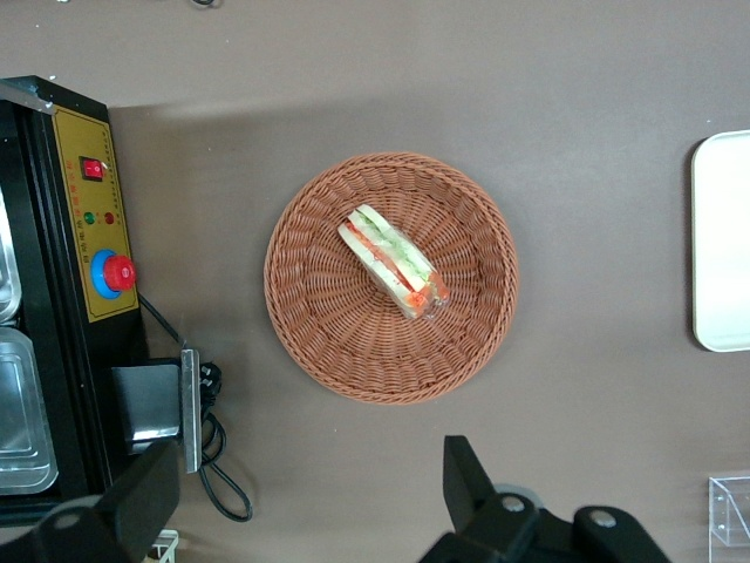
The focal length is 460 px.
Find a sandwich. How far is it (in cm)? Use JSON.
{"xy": [393, 264], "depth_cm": 47.2}
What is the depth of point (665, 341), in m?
0.574
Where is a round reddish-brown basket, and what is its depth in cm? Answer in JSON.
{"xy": [308, 333], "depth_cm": 56.4}
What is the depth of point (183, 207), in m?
0.581
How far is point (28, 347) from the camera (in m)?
0.478
